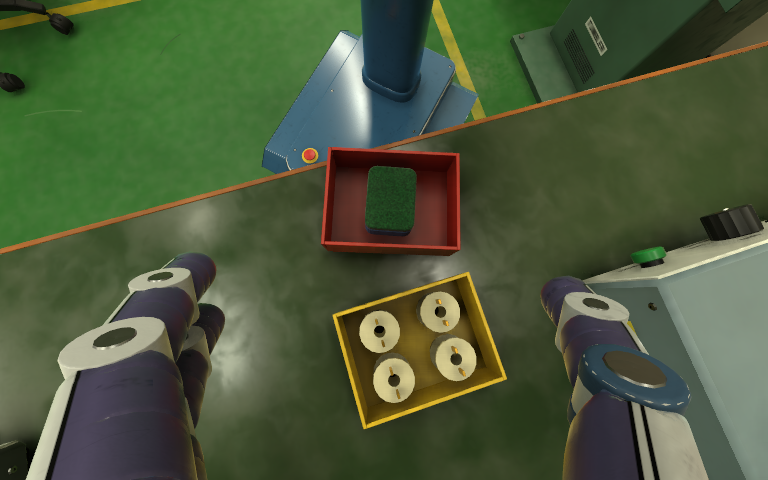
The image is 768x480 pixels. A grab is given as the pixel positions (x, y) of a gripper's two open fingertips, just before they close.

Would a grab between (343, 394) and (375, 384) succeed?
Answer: Yes

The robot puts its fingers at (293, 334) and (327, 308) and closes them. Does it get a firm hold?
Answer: No

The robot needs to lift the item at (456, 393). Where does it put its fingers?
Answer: [[325, 340], [367, 338]]

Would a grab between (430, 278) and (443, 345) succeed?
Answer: No

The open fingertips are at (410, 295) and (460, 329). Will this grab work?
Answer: Yes

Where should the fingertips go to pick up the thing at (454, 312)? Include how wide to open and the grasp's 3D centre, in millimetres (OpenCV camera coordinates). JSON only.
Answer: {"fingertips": [[405, 315], [466, 310]], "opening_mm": 56, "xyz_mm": [48, 66, 274]}

